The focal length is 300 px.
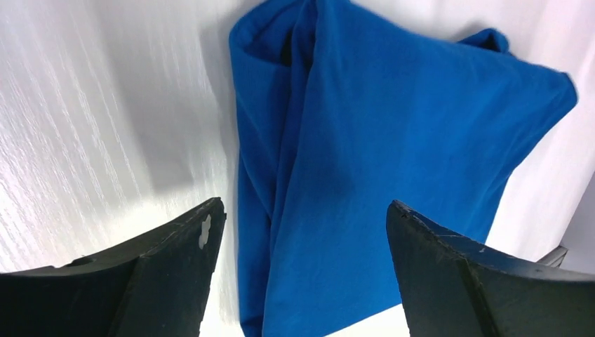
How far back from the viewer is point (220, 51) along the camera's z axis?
0.14 m

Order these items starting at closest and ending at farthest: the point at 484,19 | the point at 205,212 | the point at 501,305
1. the point at 501,305
2. the point at 205,212
3. the point at 484,19

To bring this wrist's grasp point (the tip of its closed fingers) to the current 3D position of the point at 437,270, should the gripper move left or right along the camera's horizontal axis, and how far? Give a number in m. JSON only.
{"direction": "right", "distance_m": 0.041}

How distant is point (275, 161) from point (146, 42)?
8.1 cm

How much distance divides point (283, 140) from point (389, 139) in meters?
0.06

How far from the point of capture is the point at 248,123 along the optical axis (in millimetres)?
155

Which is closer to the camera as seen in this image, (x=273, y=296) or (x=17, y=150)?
(x=17, y=150)

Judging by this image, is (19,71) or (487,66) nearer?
(19,71)

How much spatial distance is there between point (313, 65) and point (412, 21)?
0.10 meters

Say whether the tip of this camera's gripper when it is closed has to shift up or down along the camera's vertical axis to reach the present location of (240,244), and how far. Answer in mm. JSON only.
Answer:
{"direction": "down", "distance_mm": 28}

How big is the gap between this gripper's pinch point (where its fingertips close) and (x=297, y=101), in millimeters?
54

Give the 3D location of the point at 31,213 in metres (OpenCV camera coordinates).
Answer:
(-0.116, 0.019, 0.129)

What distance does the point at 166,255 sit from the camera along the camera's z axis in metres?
0.09

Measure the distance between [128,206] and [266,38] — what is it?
106mm

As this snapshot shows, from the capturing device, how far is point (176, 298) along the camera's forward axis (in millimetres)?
96

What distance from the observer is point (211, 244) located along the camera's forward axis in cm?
13.1

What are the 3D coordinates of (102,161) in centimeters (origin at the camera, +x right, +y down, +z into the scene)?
(-9.0, -0.3, 13.5)

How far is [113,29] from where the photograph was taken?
118 mm

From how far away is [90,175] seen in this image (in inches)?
5.30

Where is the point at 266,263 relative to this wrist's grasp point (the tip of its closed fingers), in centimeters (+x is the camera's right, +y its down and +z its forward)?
(-2.4, 4.3, 4.9)

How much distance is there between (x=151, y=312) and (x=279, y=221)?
0.321 feet

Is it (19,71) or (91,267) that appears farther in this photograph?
(19,71)

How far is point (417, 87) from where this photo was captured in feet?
0.56

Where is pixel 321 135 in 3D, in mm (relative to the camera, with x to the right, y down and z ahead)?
(10, -17, 158)

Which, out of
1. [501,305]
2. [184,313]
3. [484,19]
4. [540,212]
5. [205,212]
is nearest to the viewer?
[501,305]

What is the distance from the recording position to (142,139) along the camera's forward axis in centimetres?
14.0

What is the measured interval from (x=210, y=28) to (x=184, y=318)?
11.9 cm
